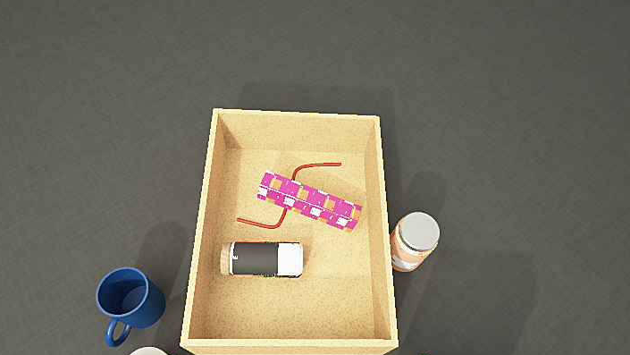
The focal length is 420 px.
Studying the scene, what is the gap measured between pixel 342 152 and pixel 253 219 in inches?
9.10

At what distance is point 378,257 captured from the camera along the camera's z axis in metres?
0.688

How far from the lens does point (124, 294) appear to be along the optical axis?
2.272 feet

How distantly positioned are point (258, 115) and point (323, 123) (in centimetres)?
12.0

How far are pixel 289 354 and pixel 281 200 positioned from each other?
0.851 ft

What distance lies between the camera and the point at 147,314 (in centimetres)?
63.6

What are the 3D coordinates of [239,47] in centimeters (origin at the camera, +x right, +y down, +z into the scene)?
(-17.5, -30.4, 99.2)

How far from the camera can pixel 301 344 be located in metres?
0.572

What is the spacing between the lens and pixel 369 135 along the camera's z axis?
0.810 m

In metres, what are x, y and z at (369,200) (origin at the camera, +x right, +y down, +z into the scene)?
(0.103, 0.044, 0.785)

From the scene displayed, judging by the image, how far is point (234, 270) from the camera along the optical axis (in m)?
0.686

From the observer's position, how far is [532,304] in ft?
2.431

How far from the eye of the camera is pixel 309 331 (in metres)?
0.692

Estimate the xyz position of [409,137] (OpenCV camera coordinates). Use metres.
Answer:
(0.205, -0.087, 0.901)

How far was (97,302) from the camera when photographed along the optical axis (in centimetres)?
59.8
